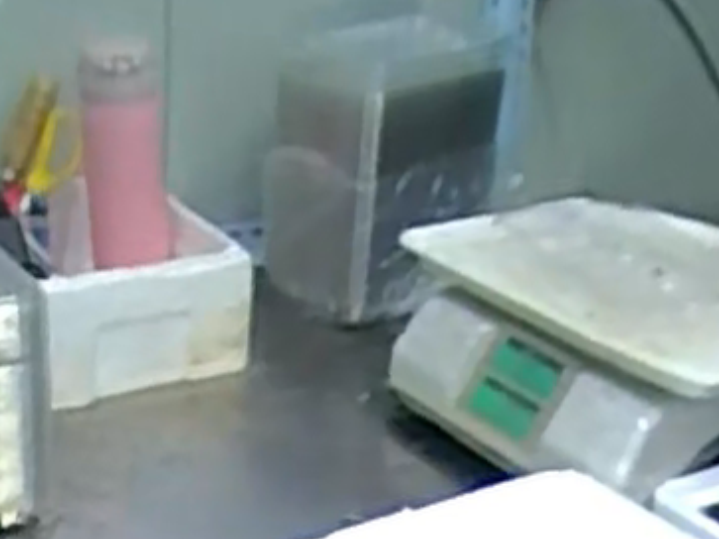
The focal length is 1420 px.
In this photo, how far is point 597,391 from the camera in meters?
0.954

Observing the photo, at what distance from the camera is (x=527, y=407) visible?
1.001 metres

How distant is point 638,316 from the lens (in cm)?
103.4

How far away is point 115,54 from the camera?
107.7 cm

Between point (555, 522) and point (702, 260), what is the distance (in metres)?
0.307

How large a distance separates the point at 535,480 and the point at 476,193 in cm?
41.6

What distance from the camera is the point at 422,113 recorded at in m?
1.209

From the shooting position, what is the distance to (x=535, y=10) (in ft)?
5.146

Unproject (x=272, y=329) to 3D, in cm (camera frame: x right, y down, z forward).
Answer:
(-7.7, 5.3, 124.5)

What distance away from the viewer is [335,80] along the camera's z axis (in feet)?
4.437

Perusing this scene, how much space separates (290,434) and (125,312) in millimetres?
158

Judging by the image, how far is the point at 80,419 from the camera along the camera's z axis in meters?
1.037

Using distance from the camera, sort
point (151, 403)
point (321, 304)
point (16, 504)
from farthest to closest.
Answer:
point (321, 304) > point (151, 403) > point (16, 504)

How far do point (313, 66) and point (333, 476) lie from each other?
0.454 metres

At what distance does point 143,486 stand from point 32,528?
0.418 ft

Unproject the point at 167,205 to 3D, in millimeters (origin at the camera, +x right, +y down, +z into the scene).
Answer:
(-157, -53, 1158)

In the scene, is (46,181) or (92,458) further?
(46,181)

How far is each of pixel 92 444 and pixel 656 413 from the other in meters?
0.384

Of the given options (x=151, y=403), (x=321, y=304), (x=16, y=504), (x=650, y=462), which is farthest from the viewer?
(x=321, y=304)

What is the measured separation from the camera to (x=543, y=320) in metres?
0.987

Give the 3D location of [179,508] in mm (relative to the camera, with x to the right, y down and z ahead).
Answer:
(-122, 162, 952)

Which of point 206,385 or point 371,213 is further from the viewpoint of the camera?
point 371,213

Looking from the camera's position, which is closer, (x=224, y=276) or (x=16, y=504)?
(x=16, y=504)
